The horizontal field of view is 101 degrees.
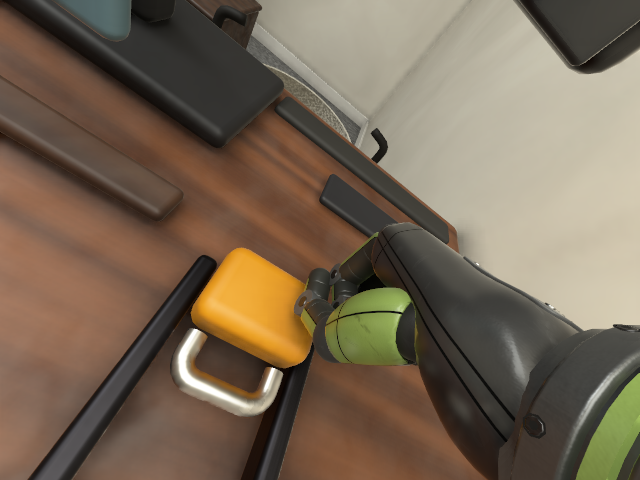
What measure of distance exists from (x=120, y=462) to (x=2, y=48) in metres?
0.309

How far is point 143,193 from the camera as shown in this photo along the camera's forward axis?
0.191m

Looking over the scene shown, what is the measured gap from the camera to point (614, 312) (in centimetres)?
26.1

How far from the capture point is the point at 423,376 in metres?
0.081

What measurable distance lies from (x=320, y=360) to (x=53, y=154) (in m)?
0.242

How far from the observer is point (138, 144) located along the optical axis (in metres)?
0.230

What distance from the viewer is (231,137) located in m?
0.276

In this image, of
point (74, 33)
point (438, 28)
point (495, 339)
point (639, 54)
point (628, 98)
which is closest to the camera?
point (495, 339)

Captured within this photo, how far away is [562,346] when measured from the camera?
0.060m

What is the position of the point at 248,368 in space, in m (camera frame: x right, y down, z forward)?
(-0.052, 0.093, 0.192)

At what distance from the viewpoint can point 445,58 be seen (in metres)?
1.304

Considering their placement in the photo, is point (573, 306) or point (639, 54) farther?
point (639, 54)

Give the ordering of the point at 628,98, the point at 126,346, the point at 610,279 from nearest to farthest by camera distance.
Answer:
the point at 126,346 < the point at 610,279 < the point at 628,98

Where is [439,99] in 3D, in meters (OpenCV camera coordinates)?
(0.469, -0.551, 1.040)

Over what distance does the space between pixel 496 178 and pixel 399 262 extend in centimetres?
52.2

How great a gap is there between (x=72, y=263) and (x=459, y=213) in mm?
587

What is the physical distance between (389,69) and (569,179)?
187.4 cm

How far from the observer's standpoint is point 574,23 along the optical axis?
0.601 ft

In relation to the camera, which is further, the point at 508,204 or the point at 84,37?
the point at 508,204

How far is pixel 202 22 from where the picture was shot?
32.9 cm

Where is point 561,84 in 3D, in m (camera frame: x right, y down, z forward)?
(0.463, -0.298, 0.508)

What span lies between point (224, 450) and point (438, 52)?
193.2 centimetres

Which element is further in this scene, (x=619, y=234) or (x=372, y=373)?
(x=619, y=234)
